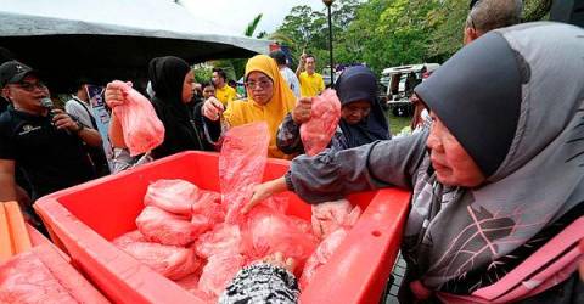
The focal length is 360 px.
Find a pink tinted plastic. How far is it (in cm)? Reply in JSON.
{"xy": [242, 165], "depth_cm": 150.4}
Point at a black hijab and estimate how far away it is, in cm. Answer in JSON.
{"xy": [479, 99], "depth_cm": 80.9}
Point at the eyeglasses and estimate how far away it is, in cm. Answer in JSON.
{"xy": [31, 85], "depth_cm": 195.4}
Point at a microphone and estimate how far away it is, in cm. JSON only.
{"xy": [50, 113], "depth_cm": 204.4}
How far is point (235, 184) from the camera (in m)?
1.473
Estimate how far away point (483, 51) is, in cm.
82.3
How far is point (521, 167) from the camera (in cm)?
82.7
